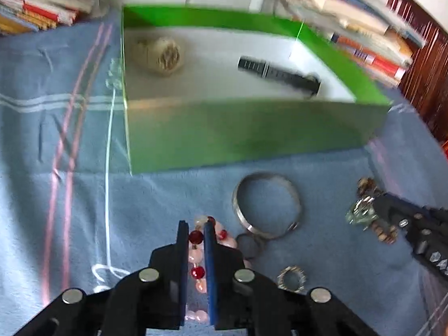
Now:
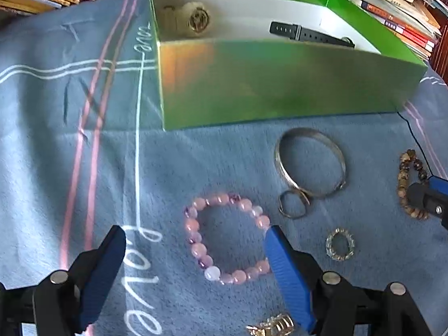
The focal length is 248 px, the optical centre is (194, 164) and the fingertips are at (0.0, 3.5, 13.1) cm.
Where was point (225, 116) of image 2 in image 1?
[188, 160]
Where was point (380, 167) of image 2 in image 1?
[337, 205]
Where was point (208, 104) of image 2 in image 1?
[173, 150]
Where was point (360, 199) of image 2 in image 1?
[314, 238]
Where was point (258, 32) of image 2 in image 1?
[227, 69]
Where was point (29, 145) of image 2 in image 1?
[7, 182]
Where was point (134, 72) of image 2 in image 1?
[105, 111]
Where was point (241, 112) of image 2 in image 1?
[204, 156]
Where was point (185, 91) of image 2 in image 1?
[151, 140]
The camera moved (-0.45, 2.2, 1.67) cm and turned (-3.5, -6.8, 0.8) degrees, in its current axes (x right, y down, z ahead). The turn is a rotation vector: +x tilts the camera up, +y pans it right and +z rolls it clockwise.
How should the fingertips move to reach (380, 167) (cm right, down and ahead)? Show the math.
Same point in image 1: (337, 205)
Lens distortion: too large to triangulate
Depth by eye: about 17.2 cm
Right of the camera: about 16.3 cm
Down from the camera: about 0.3 cm
From the fingertips = (right, down, depth) - fingertips = (16.3, 0.3, 17.2) - (0.0, 3.5, 13.1) = (16.3, -3.2, 4.1) cm
Between the fingers? no
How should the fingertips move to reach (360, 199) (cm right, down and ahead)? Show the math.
Same point in image 1: (314, 238)
Lens distortion: too large to triangulate
Depth by eye: about 15.6 cm
Right of the camera: about 12.6 cm
Down from the camera: about 2.6 cm
From the fingertips = (right, down, depth) - fingertips = (12.6, 2.6, 15.6) - (0.0, 3.5, 13.1) = (12.6, -0.9, 2.5) cm
Between the fingers? no
